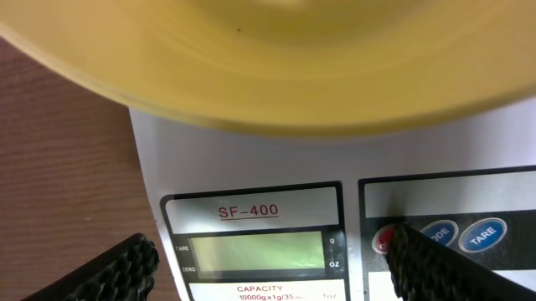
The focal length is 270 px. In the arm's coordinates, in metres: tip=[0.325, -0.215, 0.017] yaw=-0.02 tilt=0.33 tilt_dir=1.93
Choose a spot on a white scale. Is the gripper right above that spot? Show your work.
White scale: at (255, 195)
Spot straight below the gripper: (269, 237)
Offset right in the image ≈ -0.005 m
Offset up in the image ≈ 0.017 m
Image right, in the arm's axes = (cos(yaw), sin(yaw)) = (cos(-0.02), sin(-0.02)) = (1.000, -0.020)
Image up, in the arm's axes = (-sin(yaw), cos(yaw)) = (0.020, 1.000)
Move = offset right × image right + offset up × image up = -0.005 × (1.000, -0.020) + 0.017 × (0.020, 1.000) = (-0.005, 0.017) m
Goal = tip + move = (0.325, -0.215) + (-0.005, 0.017) = (0.320, -0.198) m
Length of the move = √((-0.005)² + 0.017²) = 0.018 m
Lined up (within 0.02 m)? 0.018 < 0.02, so yes
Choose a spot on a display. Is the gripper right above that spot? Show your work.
Display: at (280, 251)
Spot straight below the gripper: (269, 237)
Offset right in the image ≈ 0.004 m
Offset up in the image ≈ -0.006 m
Image right, in the arm's axes = (cos(yaw), sin(yaw)) = (cos(-0.02), sin(-0.02)) = (1.000, -0.020)
Image up, in the arm's axes = (-sin(yaw), cos(yaw)) = (0.020, 1.000)
Move = offset right × image right + offset up × image up = 0.004 × (1.000, -0.020) + (-0.006) × (0.020, 1.000) = (0.004, -0.006) m
Goal = tip + move = (0.325, -0.215) + (0.004, -0.006) = (0.329, -0.221) m
Length of the move = √(0.004² + (-0.006)²) = 0.007 m
Lined up (within 0.02 m)? 0.007 < 0.02, so yes
